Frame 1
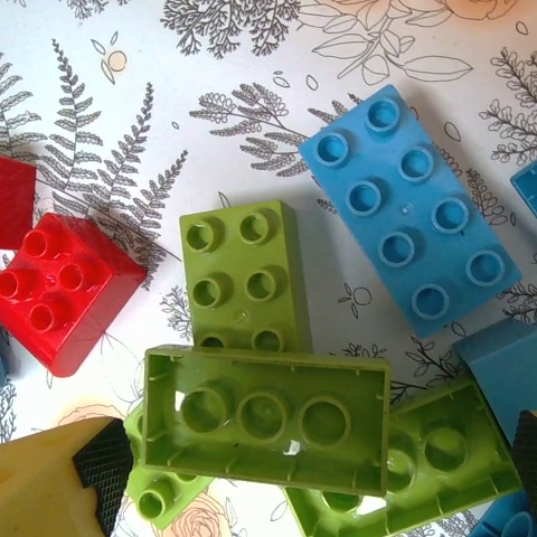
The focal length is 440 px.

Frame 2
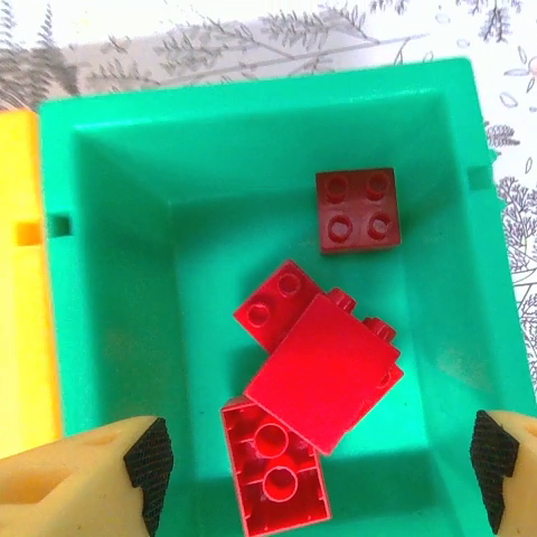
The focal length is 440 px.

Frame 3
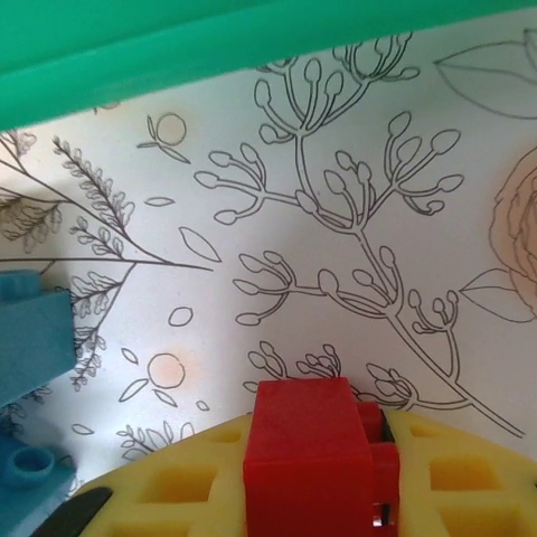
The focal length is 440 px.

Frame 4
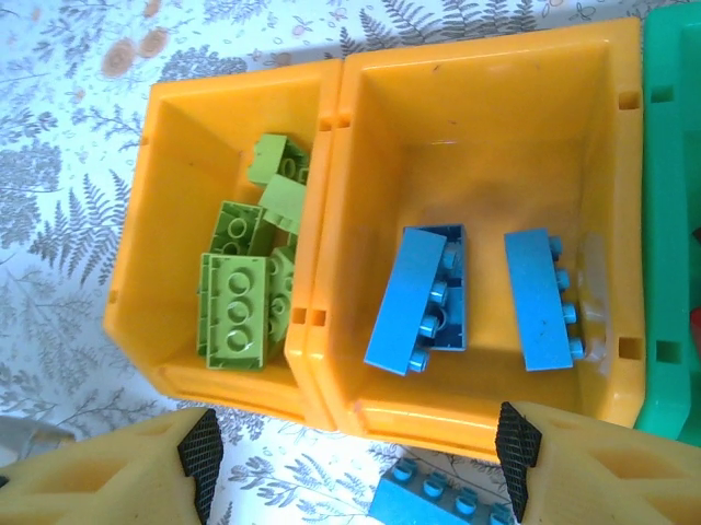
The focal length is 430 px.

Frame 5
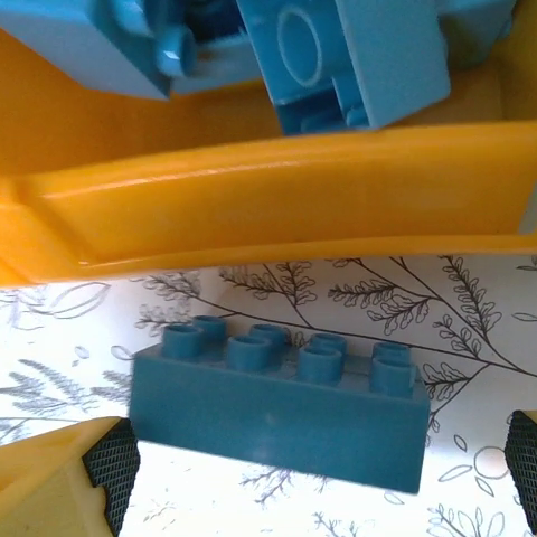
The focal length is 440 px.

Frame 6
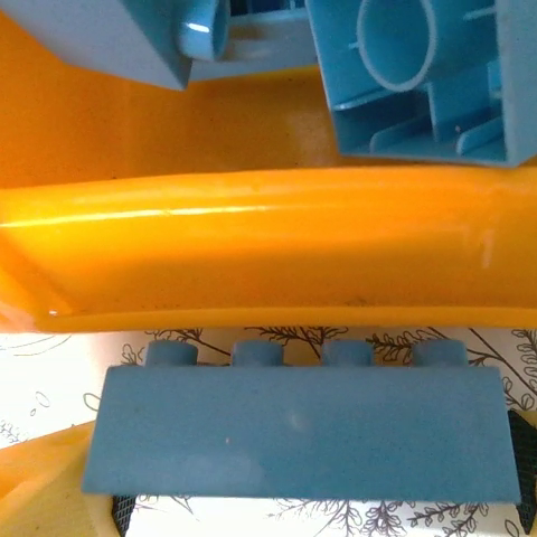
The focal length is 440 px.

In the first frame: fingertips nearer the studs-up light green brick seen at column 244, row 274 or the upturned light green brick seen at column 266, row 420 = upturned light green brick
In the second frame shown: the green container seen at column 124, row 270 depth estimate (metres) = 0.14
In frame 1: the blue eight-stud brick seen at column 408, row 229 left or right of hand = right
